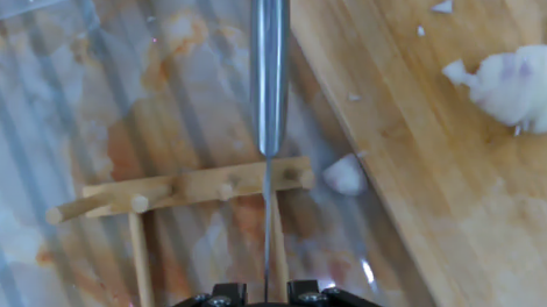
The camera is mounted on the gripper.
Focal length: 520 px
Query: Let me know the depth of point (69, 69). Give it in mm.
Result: about 376 mm
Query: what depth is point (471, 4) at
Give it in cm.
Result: about 36.9 cm
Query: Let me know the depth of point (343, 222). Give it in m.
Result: about 0.386 m
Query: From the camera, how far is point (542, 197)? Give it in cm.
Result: about 37.5 cm
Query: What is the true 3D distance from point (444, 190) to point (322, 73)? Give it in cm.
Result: about 11.8 cm
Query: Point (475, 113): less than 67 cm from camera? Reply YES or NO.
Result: YES
